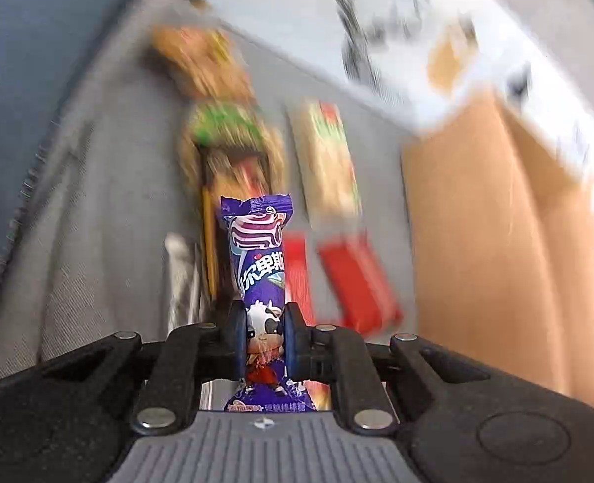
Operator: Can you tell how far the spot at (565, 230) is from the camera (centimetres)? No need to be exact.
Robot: 44 centimetres
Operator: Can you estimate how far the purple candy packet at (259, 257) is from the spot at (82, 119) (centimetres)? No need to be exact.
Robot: 14 centimetres
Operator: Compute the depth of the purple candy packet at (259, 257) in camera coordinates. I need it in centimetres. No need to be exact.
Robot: 14 centimetres
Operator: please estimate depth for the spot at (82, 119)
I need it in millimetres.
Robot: 179 millimetres
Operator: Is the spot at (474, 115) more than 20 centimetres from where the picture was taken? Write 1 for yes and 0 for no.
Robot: 1
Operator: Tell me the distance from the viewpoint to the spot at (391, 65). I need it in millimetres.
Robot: 472 millimetres
